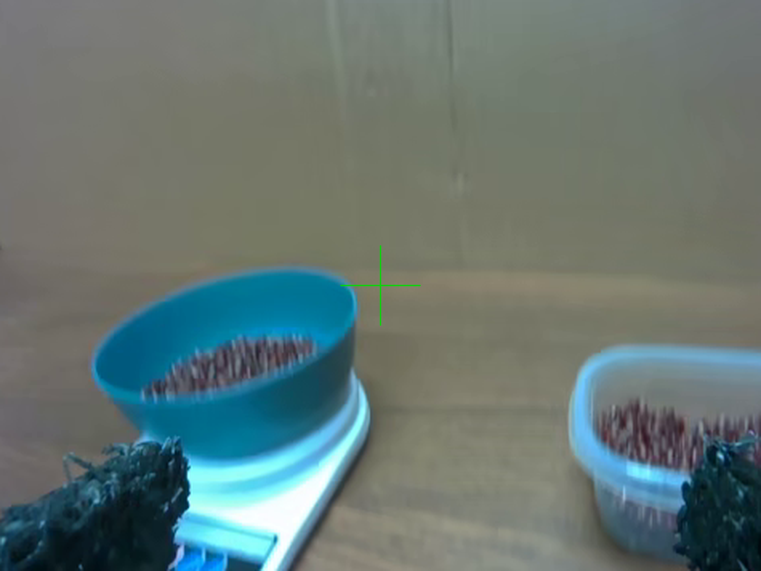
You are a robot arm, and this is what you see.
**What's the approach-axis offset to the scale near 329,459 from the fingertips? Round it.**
19 centimeters.

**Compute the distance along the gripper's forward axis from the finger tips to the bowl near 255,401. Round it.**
16 centimeters.

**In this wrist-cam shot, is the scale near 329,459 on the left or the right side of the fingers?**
Left.

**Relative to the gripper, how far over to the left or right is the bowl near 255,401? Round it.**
Left by 10 centimeters.

